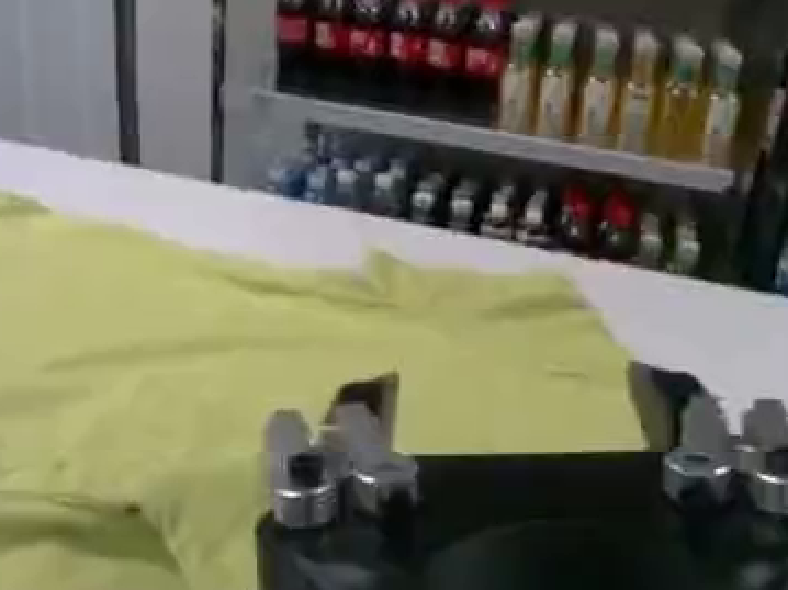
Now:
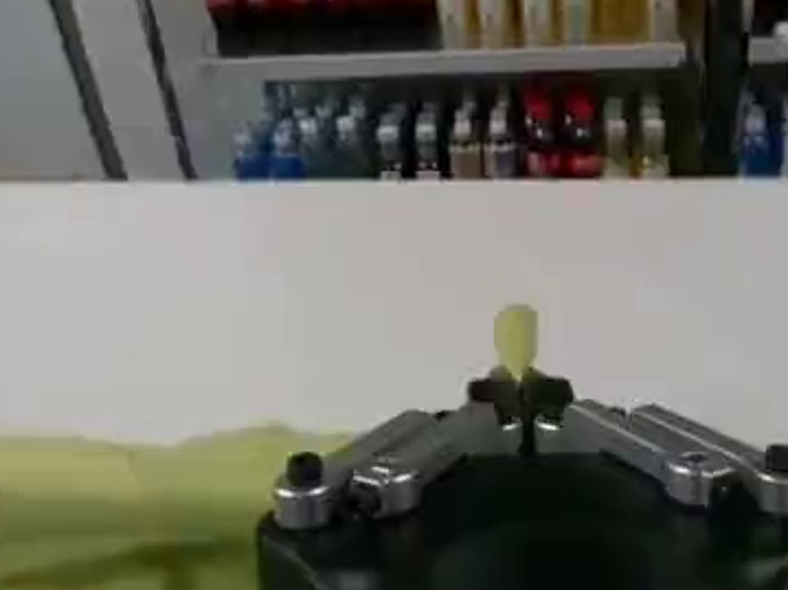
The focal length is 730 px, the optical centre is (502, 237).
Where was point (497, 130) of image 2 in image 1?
[532, 219]
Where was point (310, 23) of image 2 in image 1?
[374, 76]
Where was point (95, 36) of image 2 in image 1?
[152, 49]
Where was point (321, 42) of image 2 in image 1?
[379, 97]
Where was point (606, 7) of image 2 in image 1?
[665, 122]
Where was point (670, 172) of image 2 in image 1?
hidden
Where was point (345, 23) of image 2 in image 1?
[409, 83]
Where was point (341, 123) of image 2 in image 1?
[379, 180]
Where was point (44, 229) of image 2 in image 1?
[90, 202]
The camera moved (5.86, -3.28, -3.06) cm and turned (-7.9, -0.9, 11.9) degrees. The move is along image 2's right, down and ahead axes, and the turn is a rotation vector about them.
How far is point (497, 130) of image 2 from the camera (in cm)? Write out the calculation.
Match in image 1: (532, 219)
Lens distortion: small
With the camera's turn undone = (532, 219) rotated by (7.9, 0.9, -11.9) degrees = (529, 111)
Shift in x = 529 - 497 = 32 px
Pixels from centre = 529 - 502 = 27 px
Depth = (focal length * move right - pixels from centre * move ahead) / shift = (730 * 5.86 - 27 * (-3.06)) / 32 = (4277.8 - (-82.62)) / 32 = 4360.42 / 32 = 136.3 cm
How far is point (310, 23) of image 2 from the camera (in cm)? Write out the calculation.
Match in image 1: (374, 76)
Lens distortion: small
With the camera's turn undone = (374, 76) rotated by (7.9, 0.9, -11.9) degrees = (339, -2)
Shift in x = 339 - 310 = 29 px
Pixels from centre = 339 - 502 = -163 px
Depth = (focal length * move right - pixels from centre * move ahead) / shift = (730 * 5.86 - (-163) * (-3.06)) / 29 = (4277.8 - 498.78) / 29 = 3779.02 / 29 = 130.3 cm
